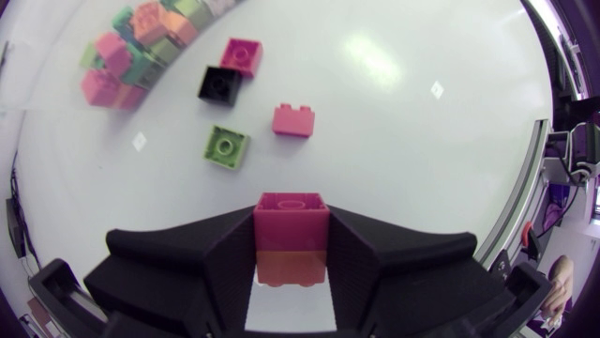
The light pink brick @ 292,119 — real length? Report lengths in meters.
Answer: It comes to about 0.032 m.
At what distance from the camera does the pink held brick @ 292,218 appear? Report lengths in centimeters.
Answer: It's about 8.9 cm away.
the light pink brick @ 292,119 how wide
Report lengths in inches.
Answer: Best guess: 0.8 in.
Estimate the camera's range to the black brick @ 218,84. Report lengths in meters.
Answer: 0.180 m, roughly.
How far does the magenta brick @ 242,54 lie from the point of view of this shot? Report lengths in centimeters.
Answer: It's roughly 18.0 cm from the lens.
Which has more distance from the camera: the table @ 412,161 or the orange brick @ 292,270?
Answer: The farther one is the table.
